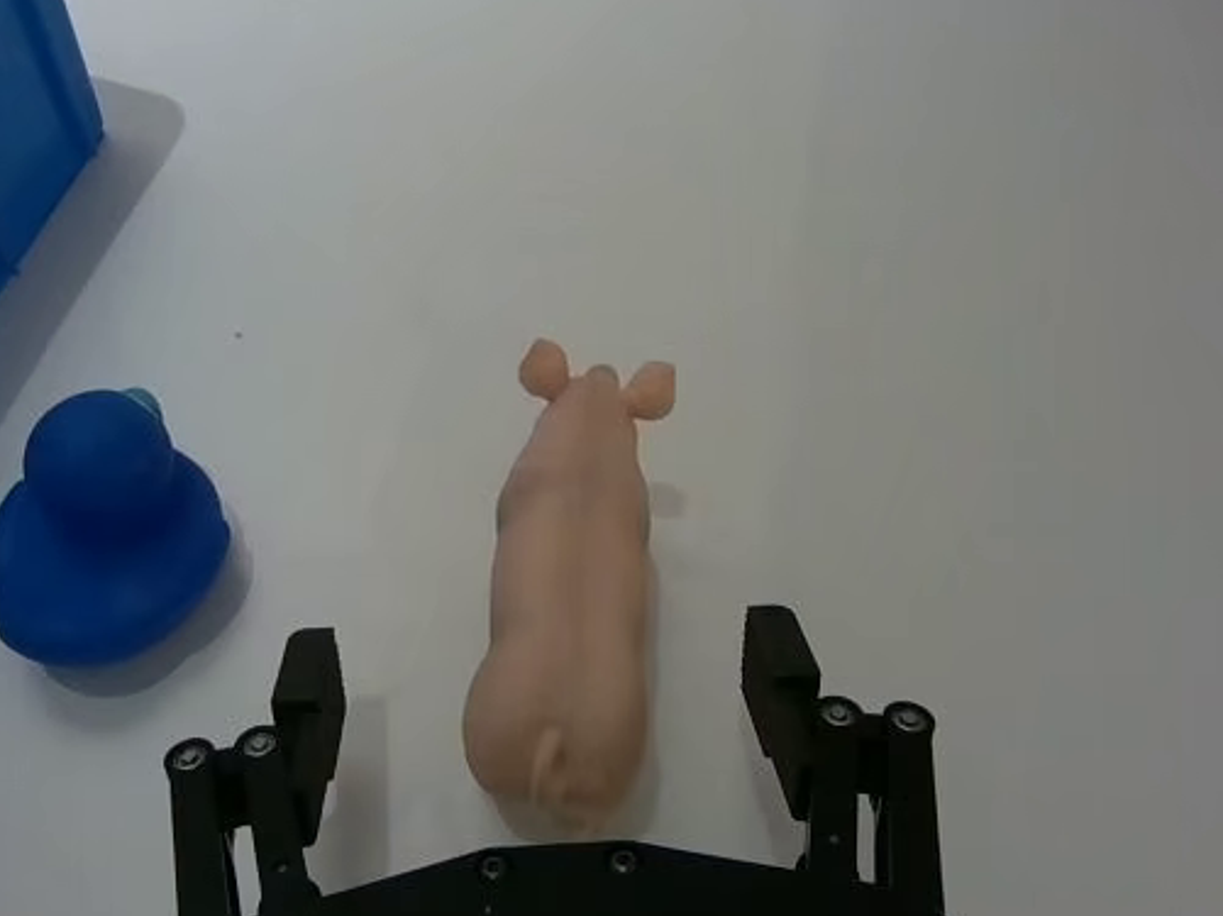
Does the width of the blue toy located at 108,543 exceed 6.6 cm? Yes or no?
no
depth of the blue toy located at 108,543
18.3 cm
